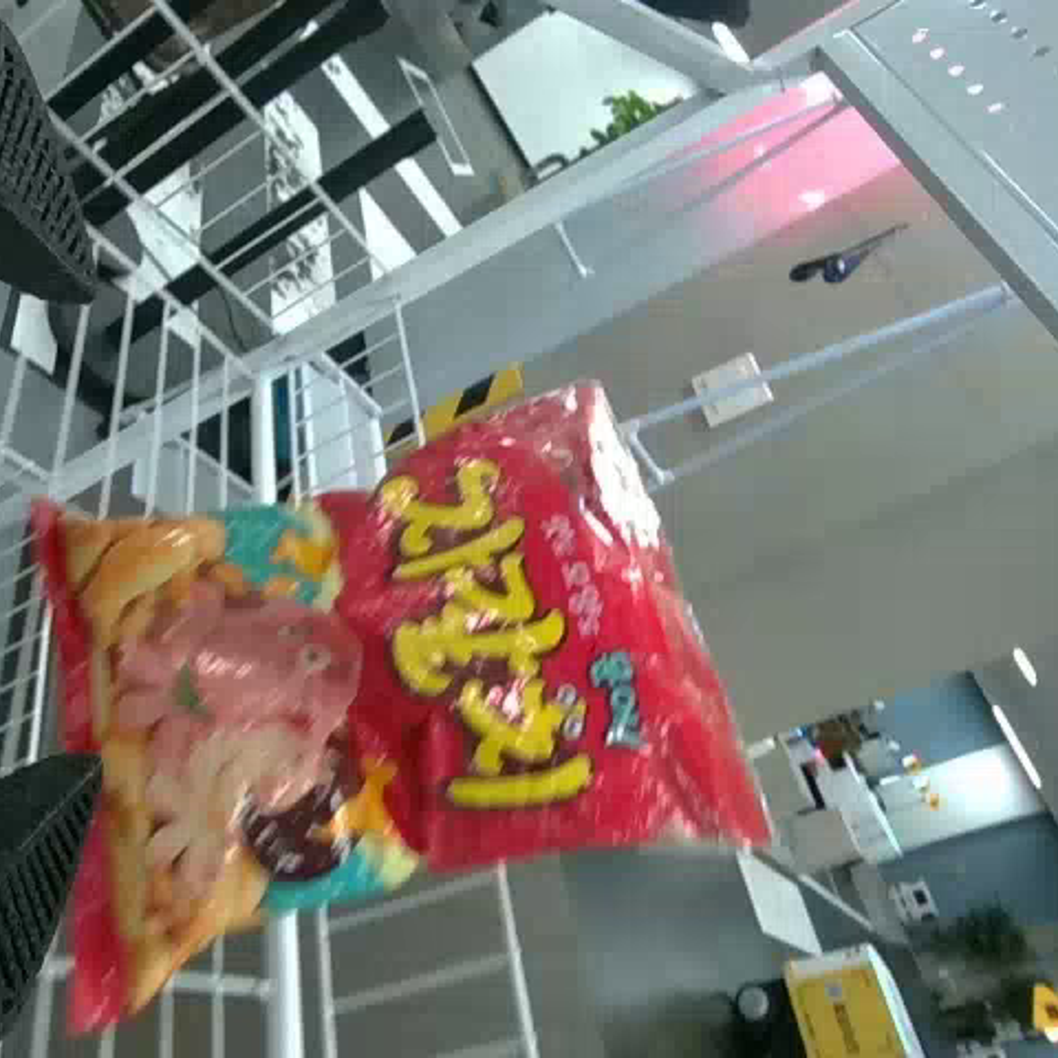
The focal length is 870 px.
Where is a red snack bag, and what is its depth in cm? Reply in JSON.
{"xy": [541, 695], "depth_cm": 26.6}
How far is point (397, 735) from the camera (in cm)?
27.3
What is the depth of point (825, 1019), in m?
3.79
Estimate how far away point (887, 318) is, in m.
1.48
